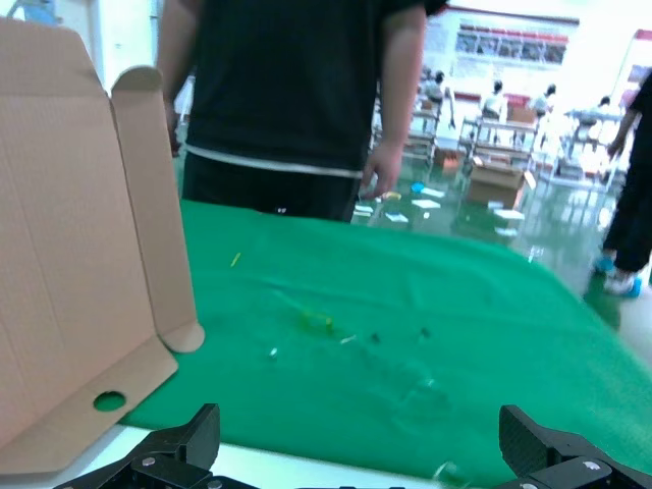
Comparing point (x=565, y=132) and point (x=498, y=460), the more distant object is point (x=565, y=132).
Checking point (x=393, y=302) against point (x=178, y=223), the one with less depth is point (x=178, y=223).
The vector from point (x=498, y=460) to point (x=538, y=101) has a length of 6.315 m.
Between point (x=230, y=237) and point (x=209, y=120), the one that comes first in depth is point (x=230, y=237).
